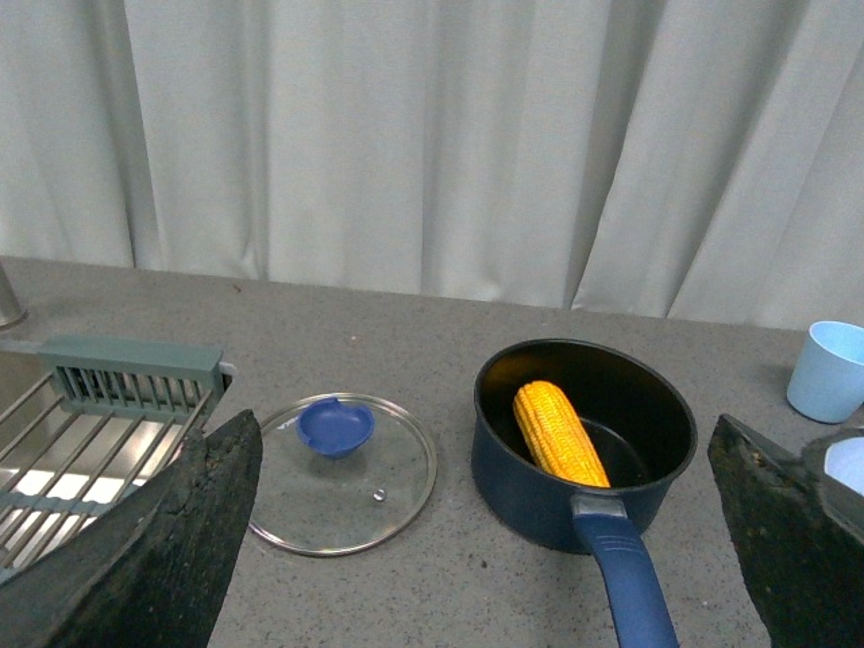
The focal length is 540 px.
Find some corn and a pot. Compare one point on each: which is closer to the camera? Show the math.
Corn: pixel (556, 438), depth ≈ 42.2 cm
Pot: pixel (637, 419), depth ≈ 48.0 cm
Comparison: 42.2 < 48.0
Answer: corn
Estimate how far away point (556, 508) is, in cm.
37.2
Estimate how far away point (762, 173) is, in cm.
57.5
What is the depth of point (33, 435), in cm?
56.3
